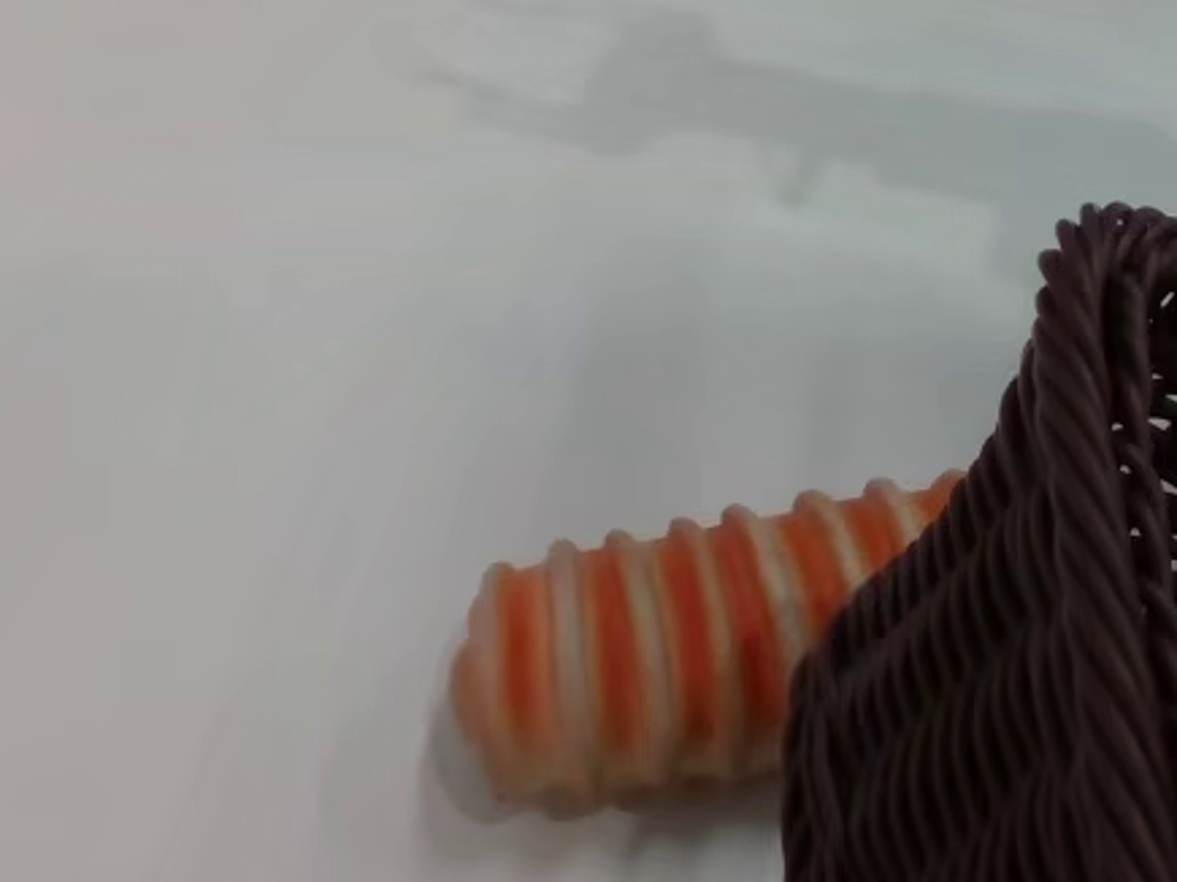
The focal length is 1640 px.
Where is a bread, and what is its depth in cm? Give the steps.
Pixel: (623, 658)
Endpoints: (691, 521), (742, 778)
Size in the image = sqrt((742 - 691)**2 + (778 - 521)**2) = 262 px
True size ~ 6.7 cm
Depth = focal length * true size / size in the image = 1640 * 6.7 / 262 = 41.9 cm
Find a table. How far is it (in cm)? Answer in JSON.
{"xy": [434, 142], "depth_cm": 62.8}
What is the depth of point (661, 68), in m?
0.674
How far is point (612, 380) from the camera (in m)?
0.534
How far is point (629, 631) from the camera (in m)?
0.408
